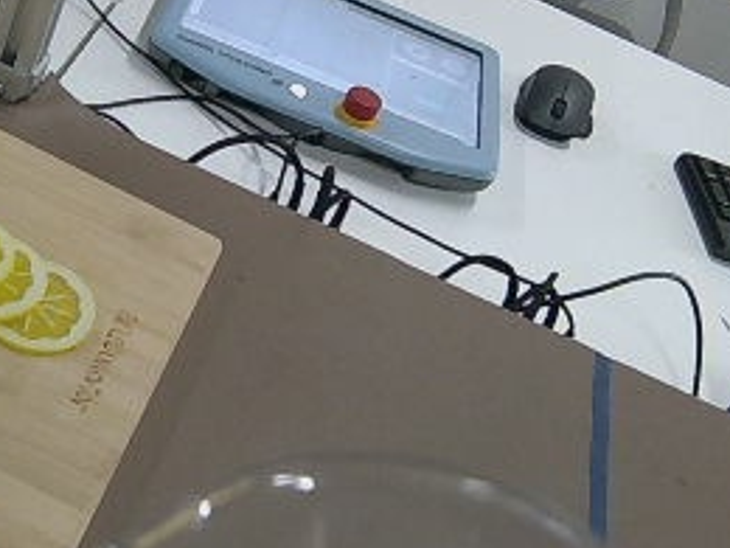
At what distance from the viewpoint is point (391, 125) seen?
3.397ft

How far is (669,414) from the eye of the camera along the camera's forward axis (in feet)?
2.563

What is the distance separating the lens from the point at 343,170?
1.005 meters

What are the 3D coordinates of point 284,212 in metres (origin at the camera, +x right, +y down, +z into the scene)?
(-0.047, -0.036, 0.764)

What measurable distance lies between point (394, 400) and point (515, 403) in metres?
0.077

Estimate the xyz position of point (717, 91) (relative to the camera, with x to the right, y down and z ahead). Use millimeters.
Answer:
(374, -196, 1415)

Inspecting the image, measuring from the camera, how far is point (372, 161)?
1026 mm

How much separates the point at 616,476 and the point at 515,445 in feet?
0.197

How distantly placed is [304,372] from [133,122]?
1.120ft

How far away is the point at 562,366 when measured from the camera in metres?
0.771

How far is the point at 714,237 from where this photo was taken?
1158mm

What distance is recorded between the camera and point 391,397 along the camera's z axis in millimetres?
689

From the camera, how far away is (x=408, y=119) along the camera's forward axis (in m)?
1.050

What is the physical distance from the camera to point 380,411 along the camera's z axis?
67.9 cm

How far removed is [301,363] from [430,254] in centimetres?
30.8

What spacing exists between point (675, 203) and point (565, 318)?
0.305 metres

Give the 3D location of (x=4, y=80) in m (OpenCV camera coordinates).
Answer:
(-0.203, -0.108, 0.710)
